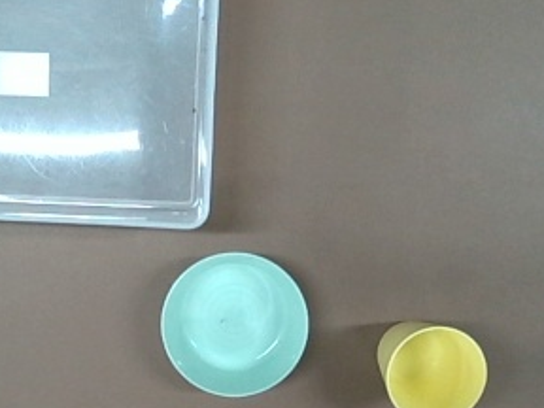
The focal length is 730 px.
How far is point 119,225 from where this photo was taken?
2.062ft

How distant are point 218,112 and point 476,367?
11.63 inches

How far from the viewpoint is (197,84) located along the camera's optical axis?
2.057 ft

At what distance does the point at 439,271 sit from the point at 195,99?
0.26 meters

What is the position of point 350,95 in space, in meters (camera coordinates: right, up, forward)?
(0.064, 0.089, 0.637)

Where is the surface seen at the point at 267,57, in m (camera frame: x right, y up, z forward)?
(-0.005, 0.120, 0.631)

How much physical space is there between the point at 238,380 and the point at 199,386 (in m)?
0.04

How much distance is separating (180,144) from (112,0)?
13.0cm

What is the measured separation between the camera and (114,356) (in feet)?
2.06

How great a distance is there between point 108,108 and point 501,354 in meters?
0.40

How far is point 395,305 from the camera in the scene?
64.4cm

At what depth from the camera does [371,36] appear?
0.64 metres

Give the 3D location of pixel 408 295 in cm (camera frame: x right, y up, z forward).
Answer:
(11.8, -8.1, 64.5)

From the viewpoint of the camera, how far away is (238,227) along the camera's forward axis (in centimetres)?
63.4

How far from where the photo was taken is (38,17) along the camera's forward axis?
0.62m

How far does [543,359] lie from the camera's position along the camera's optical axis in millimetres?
653

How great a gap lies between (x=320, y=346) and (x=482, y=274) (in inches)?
6.03

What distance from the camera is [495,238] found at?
0.65m
